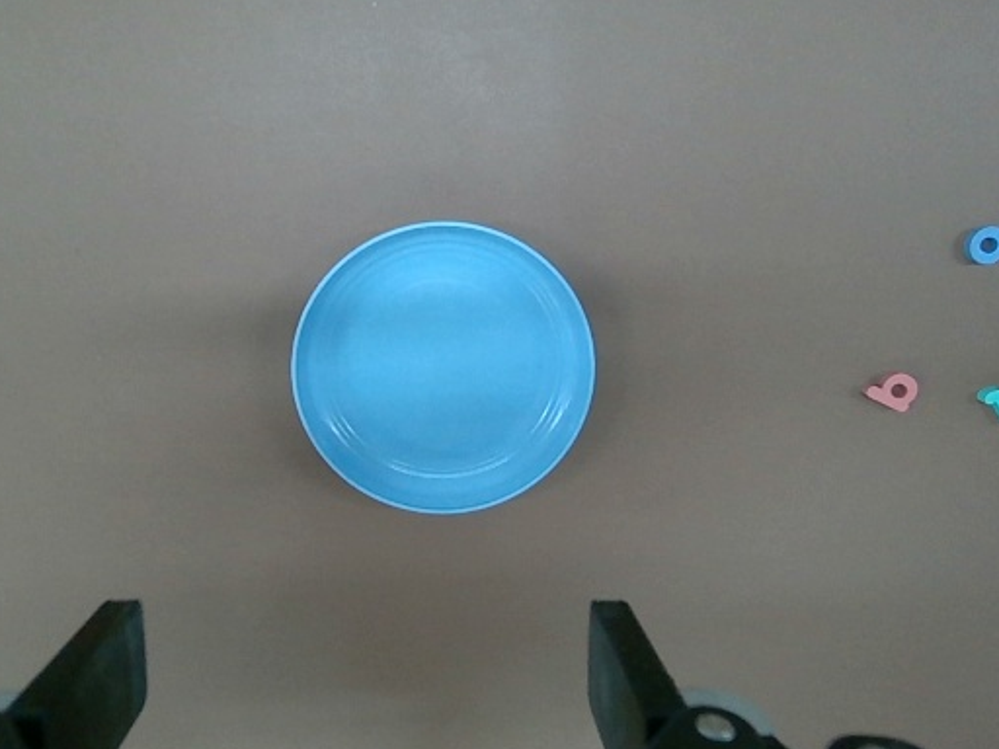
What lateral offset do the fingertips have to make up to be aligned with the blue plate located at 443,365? 0.029 meters to the right
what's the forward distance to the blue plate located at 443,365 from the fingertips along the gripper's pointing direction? 0.351 meters
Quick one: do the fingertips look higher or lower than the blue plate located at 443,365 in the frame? lower
